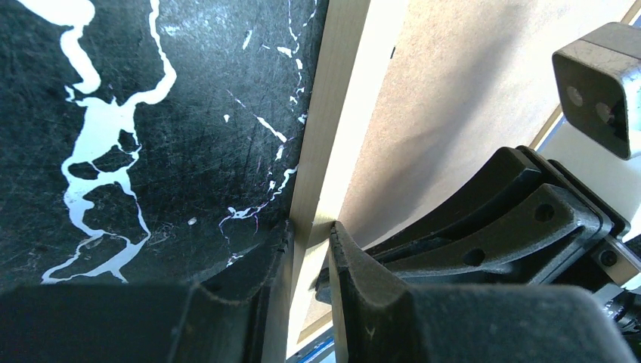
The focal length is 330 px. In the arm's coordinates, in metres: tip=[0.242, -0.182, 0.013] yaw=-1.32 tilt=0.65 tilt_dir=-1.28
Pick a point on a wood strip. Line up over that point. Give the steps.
Wood strip: at (363, 22)
Where the gripper would land: (302, 215)
Gap right in the picture ≈ 0.015 m
Gap up in the picture ≈ 0.088 m
Picture right, in the arm's axes = (cos(yaw), sin(yaw)) = (cos(-1.32), sin(-1.32)) = (0.248, -0.969)
Picture up, in the arm's axes = (-sin(yaw), cos(yaw)) = (0.969, 0.248)
Move = gap right · picture right + gap up · picture up = 0.015 · (0.248, -0.969) + 0.088 · (0.969, 0.248) = (0.089, 0.007) m
Goal = tip + move = (0.242, -0.182) + (0.089, 0.007) = (0.331, -0.175) m
Length of the move = √(0.089² + 0.007²) = 0.089 m
Lined up before moving (within 0.02 m)? 0.089 ≥ 0.02, so no
